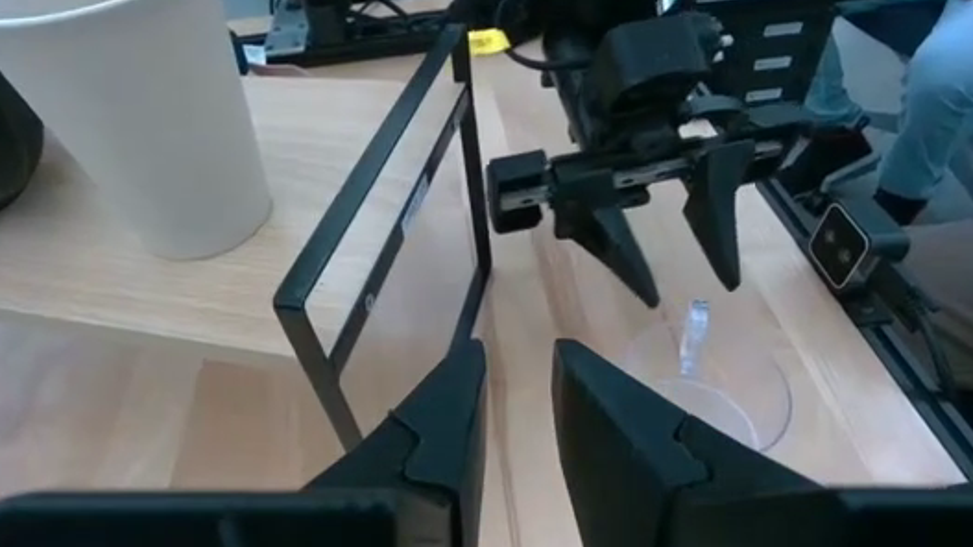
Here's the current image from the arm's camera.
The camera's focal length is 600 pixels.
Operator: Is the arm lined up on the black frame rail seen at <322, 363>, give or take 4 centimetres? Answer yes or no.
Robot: No
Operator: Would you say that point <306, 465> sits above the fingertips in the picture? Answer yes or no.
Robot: No.
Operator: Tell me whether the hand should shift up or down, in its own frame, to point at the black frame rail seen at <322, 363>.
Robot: Move down.
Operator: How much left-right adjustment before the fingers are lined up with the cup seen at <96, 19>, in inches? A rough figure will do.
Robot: Best guess: 5 inches to the left.
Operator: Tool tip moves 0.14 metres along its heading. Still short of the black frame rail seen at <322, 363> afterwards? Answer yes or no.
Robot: No
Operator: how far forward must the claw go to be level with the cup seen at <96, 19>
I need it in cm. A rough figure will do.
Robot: Around 9 centimetres to go.
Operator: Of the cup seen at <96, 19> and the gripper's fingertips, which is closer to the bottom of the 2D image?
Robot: The gripper's fingertips are nearer the bottom of the 2D image than the cup seen at <96, 19>.
